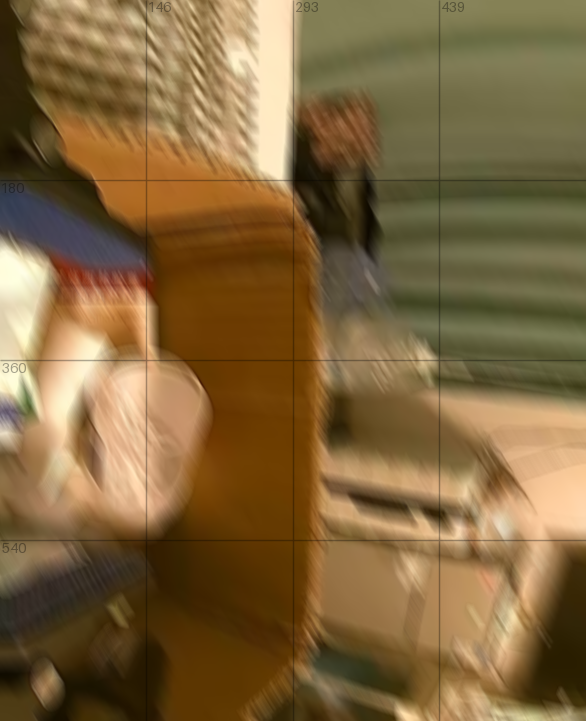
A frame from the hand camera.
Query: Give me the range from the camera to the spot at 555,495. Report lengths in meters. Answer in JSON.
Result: {"value_m": 1.75}
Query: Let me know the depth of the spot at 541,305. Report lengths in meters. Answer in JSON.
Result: {"value_m": 1.75}
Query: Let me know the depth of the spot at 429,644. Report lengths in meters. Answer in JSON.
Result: {"value_m": 1.59}
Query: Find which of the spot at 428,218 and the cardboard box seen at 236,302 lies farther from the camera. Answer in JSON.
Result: {"value": "spot at 428,218"}
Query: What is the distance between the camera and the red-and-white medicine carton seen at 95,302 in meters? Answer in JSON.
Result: {"value_m": 0.27}
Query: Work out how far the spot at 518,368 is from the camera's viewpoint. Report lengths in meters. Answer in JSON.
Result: {"value_m": 1.78}
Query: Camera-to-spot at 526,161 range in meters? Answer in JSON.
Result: {"value_m": 1.60}
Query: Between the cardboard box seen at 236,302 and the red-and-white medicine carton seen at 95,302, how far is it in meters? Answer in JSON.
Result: {"value_m": 0.08}
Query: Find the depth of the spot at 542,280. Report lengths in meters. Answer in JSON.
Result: {"value_m": 1.72}
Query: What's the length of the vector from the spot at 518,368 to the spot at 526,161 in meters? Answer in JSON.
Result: {"value_m": 0.79}
